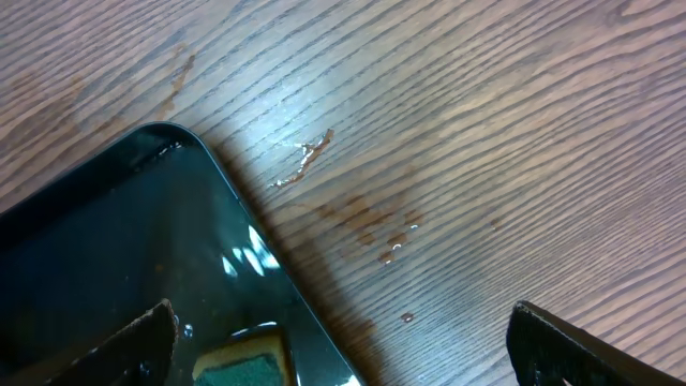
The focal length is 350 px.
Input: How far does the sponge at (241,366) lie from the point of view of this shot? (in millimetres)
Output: 197 millimetres
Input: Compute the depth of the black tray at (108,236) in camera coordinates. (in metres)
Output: 0.21 metres
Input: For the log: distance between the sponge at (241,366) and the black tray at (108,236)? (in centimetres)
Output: 11 centimetres
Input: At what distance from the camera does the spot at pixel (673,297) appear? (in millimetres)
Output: 238 millimetres
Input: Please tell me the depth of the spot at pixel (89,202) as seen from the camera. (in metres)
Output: 0.21 metres
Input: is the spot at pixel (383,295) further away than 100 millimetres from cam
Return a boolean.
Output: true
